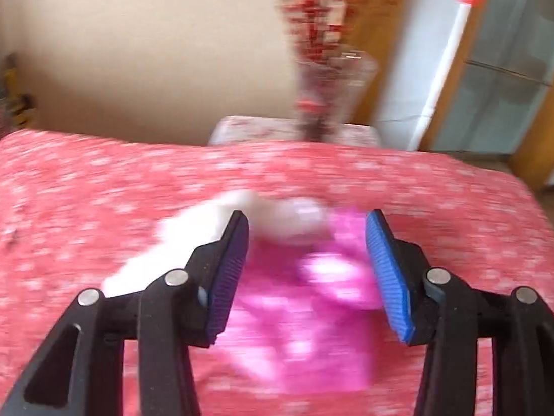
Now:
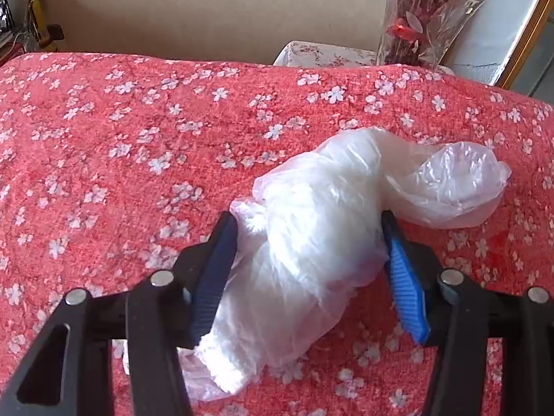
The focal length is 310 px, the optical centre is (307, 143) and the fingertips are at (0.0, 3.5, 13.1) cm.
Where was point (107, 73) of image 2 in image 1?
[88, 150]
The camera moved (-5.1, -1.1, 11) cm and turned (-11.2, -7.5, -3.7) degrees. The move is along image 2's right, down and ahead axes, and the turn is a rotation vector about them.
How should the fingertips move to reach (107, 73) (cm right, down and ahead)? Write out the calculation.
Match in image 1: (88, 150)
Lens distortion: too large to triangulate
Depth by eye ~ 18.0 cm
Right of the camera ~ -14.0 cm
Down from the camera ~ -4.9 cm
From the fingertips = (right, down, depth) - fingertips = (-14.0, -4.9, 18.0) - (0.0, 3.5, 13.1) = (-14.0, -8.4, 4.9) cm
Is that point where the fingertips would close? no
